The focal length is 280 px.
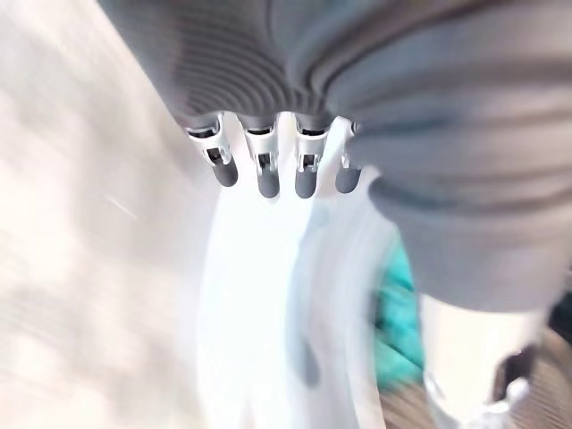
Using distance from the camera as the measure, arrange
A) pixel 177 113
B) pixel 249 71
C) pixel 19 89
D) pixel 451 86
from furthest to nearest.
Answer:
pixel 19 89 > pixel 177 113 > pixel 249 71 > pixel 451 86

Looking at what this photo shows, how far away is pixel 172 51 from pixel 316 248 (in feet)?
0.425

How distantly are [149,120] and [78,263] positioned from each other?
208mm

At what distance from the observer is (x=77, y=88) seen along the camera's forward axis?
1.129 ft

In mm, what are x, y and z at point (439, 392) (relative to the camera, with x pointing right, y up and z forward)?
(42, -47, 80)

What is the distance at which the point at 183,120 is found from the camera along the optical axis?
99mm

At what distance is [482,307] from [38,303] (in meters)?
0.438

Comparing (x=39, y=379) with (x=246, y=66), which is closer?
(x=246, y=66)

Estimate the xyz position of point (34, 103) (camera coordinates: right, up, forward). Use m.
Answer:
(-0.296, 0.147, 0.320)

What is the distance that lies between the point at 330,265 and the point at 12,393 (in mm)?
410

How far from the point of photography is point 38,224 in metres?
0.328

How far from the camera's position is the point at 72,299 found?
34.9 centimetres

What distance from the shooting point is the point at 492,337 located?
0.210 ft

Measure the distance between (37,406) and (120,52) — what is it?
453 millimetres

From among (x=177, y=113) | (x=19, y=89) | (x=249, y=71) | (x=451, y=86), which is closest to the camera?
(x=451, y=86)

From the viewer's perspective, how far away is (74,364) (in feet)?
1.140

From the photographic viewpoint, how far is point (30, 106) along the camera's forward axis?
1.045 ft

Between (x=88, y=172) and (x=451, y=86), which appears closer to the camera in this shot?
(x=451, y=86)

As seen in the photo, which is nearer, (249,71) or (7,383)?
(249,71)

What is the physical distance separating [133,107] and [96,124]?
51mm

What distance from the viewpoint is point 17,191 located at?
1.034 feet

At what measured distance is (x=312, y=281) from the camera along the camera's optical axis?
17.4cm

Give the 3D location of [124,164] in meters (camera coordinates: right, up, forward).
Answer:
(-0.222, 0.089, 0.374)
